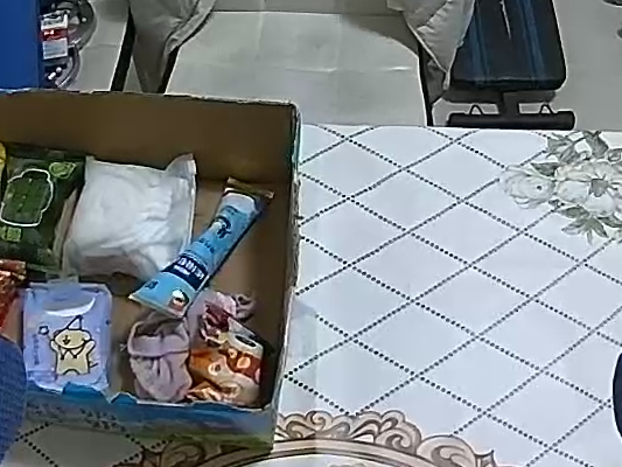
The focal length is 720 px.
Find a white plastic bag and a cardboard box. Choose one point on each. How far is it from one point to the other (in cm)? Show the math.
White plastic bag: at (131, 224), depth ~ 56.4 cm
Cardboard box: at (240, 139), depth ~ 61.2 cm
Gap across the image ~ 10.9 cm
Depth gap = 61.2 - 56.4 = 4.8 cm
Straight-line distance = sqrt(gap across the image**2 + depth gap**2) = sqrt(10.9**2 + 4.8**2) = 11.9 cm
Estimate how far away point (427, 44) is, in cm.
117.5
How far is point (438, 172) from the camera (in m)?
0.674
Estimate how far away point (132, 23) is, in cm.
124.4
